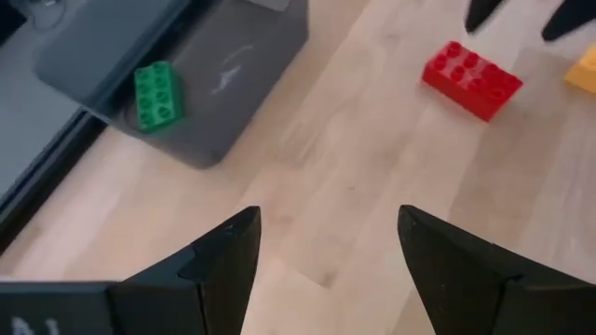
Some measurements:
whats the distance gripper tips -> the green block at pixel (158, 94)
=> 21.2 centimetres
how far do I still have to push forward to be even with the small red block at pixel (460, 73)
=> 14.2 centimetres
For alignment with the small red block at pixel (460, 73), what lateral step should the arm take?
=> right by 11.1 centimetres
Tell me if the yellow block at pixel (580, 75) is further right than the fingers.
=> yep
What is the vertical displacement of the small red block at pixel (460, 73) from the gripper axis in the tool frame?
=> up by 4.7 centimetres
How much further along its pointing direction must the tool tip go to reach the level of the yellow block at pixel (580, 75)?
=> 13.7 centimetres
